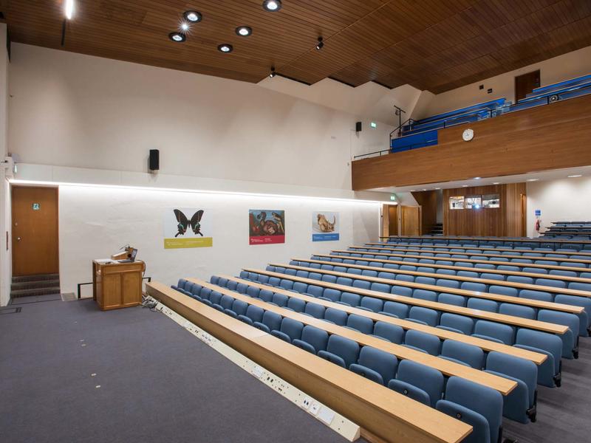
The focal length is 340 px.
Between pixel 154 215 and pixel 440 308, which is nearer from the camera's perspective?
pixel 440 308

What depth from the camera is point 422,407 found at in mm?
2049

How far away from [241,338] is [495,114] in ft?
32.9

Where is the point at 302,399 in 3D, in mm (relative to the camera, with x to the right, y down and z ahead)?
(52, 1315, 2508)

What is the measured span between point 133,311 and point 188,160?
4488mm

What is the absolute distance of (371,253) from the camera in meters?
9.62

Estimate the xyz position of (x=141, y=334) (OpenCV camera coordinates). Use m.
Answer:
(-1.94, 1.42, 4.28)

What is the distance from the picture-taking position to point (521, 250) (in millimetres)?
8211

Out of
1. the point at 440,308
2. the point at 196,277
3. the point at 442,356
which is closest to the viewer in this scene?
the point at 442,356

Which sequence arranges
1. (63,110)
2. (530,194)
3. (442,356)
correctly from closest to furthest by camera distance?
1. (442,356)
2. (63,110)
3. (530,194)

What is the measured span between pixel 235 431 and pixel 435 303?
120 inches

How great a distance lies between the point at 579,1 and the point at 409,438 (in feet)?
34.0

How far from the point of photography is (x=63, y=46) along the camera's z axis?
7.02m

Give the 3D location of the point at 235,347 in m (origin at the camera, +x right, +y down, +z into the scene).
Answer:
(-0.64, 1.34, 3.63)

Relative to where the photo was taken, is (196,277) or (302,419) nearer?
(302,419)

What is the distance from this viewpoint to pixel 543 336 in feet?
10.7

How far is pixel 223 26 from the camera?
266 inches

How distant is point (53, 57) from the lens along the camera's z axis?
23.3 ft

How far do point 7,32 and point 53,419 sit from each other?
732cm

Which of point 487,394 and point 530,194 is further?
point 530,194

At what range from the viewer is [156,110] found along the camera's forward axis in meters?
8.27

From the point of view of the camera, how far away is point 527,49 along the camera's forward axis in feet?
34.1

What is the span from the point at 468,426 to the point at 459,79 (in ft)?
44.5
